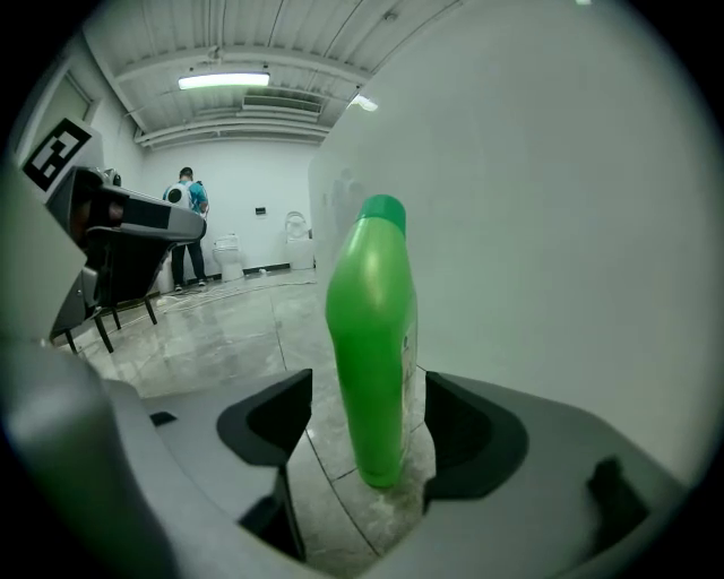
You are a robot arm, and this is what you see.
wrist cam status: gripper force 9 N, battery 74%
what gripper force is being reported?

9 N

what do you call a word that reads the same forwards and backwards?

a palindrome

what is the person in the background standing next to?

a white toilet

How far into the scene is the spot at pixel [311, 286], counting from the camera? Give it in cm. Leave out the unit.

106.0

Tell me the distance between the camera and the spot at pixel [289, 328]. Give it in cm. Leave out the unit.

47.4

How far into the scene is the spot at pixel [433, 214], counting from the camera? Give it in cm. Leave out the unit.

19.9

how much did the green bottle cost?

I can't tell its price from the photo.

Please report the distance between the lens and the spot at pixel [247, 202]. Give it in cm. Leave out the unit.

246.1

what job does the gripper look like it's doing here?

It seems to be picking up or placing a green bottle.

